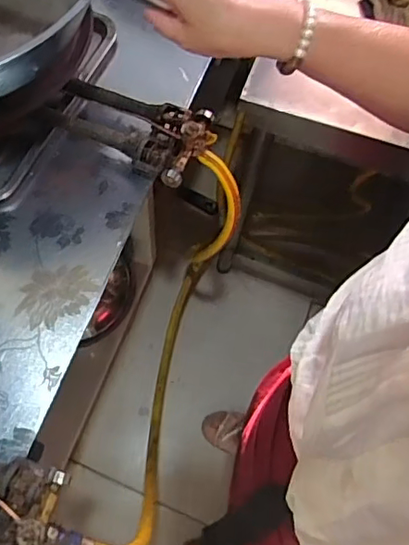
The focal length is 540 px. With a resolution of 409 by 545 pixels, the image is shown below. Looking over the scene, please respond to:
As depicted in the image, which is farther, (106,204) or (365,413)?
(106,204)

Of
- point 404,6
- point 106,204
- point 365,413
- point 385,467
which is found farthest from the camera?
point 404,6

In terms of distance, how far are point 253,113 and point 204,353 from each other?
2.490 feet

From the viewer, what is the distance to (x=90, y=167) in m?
0.715

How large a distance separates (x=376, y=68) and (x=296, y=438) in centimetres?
28.3

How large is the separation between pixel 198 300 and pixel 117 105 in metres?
0.771

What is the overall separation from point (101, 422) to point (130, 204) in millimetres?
797

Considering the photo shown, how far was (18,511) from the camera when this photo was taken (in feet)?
1.785

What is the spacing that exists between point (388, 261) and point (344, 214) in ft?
3.830

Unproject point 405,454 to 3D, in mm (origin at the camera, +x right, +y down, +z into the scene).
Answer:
(84, 77, 256)

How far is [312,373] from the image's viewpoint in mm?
412

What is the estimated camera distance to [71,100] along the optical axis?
28.71 inches

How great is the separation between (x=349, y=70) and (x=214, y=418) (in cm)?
104.9

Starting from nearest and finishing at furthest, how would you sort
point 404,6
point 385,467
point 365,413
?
1. point 385,467
2. point 365,413
3. point 404,6

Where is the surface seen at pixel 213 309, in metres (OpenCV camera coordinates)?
(0.013, 0.086, 1.392)

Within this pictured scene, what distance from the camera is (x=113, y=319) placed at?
1204mm

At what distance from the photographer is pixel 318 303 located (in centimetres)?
141.4

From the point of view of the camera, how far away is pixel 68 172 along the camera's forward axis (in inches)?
27.76

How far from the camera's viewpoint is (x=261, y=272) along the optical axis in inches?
54.24

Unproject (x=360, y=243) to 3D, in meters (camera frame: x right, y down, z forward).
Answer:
(0.395, -0.085, 1.473)

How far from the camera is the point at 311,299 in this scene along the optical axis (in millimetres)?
1422
